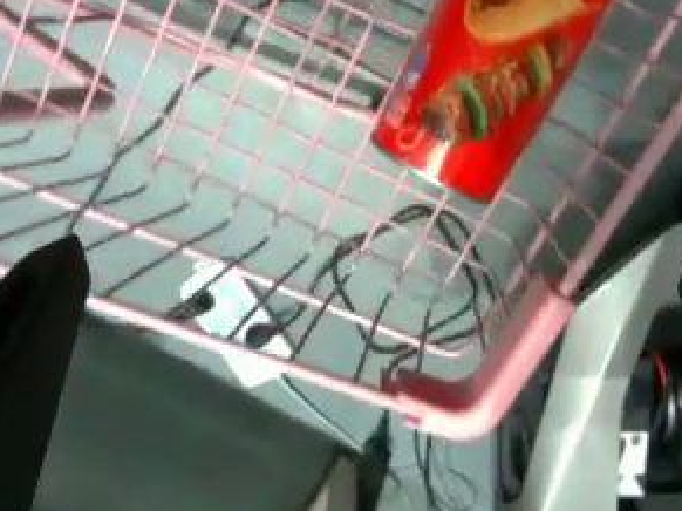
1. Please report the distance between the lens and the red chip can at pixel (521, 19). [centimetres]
33.0 centimetres
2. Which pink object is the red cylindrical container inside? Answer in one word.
Basket
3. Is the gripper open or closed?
It is open.
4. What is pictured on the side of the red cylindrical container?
It shows a skewer of browned chunks with green pieces between them.
